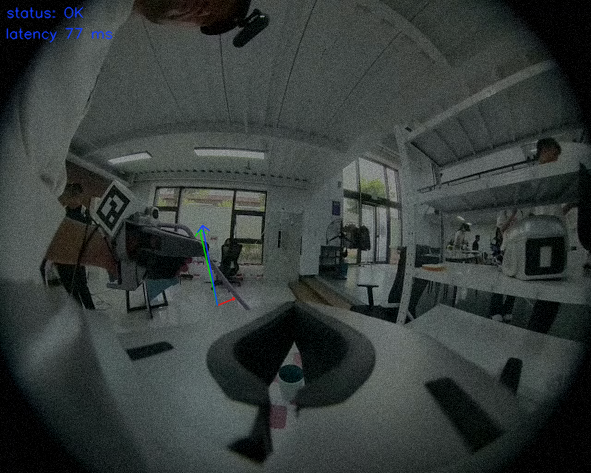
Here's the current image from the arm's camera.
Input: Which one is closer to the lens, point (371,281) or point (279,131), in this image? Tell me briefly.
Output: point (279,131)
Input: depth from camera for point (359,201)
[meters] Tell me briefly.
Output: About 4.58 meters from the camera.
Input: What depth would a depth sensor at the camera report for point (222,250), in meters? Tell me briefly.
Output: It's roughly 2.57 meters from the lens.
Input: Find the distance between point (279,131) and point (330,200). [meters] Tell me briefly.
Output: It's about 2.58 meters.
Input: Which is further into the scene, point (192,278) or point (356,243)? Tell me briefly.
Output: Point (356,243).
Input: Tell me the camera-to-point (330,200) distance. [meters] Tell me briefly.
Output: I'd estimate 3.99 meters.
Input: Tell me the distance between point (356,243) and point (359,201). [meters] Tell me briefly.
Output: Somewhere around 1.61 meters.
